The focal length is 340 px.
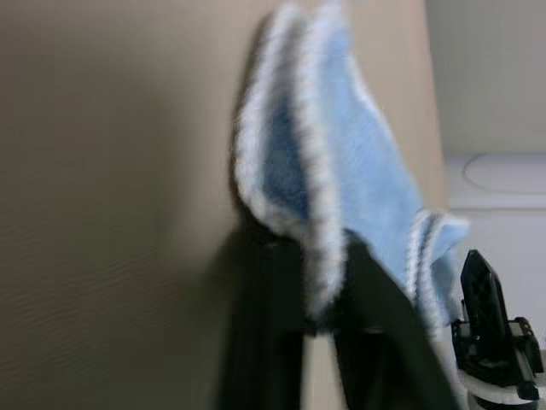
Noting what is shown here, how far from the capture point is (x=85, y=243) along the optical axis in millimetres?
60

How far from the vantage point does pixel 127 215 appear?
6.5cm

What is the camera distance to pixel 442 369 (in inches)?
2.32

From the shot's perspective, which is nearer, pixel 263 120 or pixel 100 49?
pixel 100 49

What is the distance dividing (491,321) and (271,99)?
28.9 centimetres

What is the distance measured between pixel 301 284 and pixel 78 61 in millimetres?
59

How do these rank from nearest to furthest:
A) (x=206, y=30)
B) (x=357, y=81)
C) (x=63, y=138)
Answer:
(x=63, y=138), (x=206, y=30), (x=357, y=81)

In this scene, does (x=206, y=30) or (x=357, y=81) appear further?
(x=357, y=81)

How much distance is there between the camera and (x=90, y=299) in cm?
6.2

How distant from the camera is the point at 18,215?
0.174 ft

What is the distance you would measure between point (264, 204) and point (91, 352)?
1.93 inches

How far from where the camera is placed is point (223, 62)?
8.5cm

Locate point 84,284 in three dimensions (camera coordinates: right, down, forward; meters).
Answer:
(-0.034, 0.014, 0.061)

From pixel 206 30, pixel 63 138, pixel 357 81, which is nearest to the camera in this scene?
pixel 63 138

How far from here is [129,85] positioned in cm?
6.6

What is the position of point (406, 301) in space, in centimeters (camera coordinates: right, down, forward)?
(2.7, 1.9, 6.7)

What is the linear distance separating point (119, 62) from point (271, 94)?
0.123 ft

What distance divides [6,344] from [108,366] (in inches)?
0.71

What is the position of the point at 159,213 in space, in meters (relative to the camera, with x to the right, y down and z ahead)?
(-0.024, 0.001, 0.070)

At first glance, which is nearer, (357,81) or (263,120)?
(263,120)

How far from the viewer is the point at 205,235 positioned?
0.262 ft

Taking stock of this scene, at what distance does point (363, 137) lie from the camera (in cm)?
13.7

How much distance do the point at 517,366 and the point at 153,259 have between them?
31.1 cm
